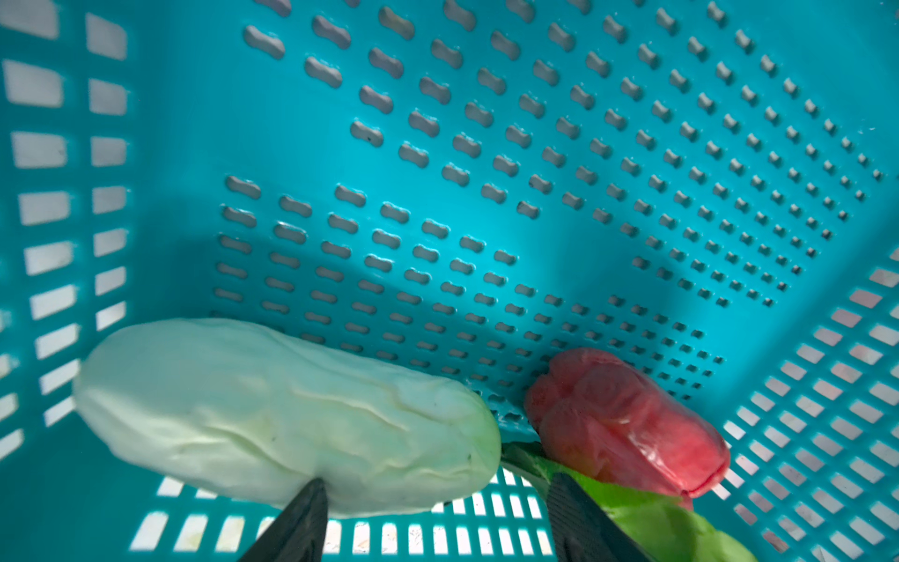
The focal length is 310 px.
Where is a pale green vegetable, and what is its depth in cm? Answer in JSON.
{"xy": [245, 410], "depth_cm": 8.4}
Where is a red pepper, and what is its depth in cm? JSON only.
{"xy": [616, 430], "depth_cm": 11.3}
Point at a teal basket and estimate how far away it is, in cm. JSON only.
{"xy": [466, 188], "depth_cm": 10.9}
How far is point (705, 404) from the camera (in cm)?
19.6
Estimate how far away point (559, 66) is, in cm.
9.8
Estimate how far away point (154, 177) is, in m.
0.090
